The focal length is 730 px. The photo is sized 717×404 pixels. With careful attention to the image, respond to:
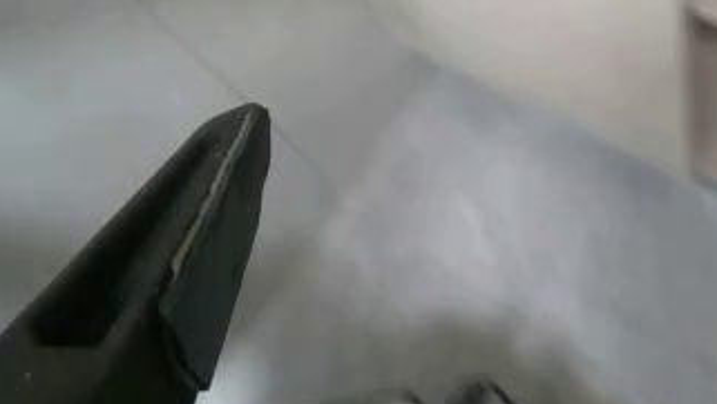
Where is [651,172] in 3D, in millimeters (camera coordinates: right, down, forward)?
(385, -36, 916)

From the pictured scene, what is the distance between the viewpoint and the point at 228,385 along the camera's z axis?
3.555 feet

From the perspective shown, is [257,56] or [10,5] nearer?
[10,5]

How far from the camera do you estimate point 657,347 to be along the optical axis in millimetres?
839

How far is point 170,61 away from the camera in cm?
78.2

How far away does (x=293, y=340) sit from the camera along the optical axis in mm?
1060

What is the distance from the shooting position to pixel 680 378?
816mm

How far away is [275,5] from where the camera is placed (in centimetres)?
83.3

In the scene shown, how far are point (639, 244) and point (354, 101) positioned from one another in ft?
1.394

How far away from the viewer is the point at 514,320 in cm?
92.8

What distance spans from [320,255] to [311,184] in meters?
0.119

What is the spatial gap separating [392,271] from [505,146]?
23.6 cm

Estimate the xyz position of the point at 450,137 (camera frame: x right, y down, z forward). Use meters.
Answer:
(0.136, -0.095, 1.064)

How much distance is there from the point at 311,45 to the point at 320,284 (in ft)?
1.153

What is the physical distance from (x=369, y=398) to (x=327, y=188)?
28.9cm

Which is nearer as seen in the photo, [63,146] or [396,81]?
[63,146]

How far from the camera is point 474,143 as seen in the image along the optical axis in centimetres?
104.3

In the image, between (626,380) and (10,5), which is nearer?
(10,5)

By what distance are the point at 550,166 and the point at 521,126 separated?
0.260ft

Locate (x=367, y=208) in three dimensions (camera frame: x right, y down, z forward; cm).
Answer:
(1.7, 0.9, 108.3)

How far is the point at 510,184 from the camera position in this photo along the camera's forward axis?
996 mm
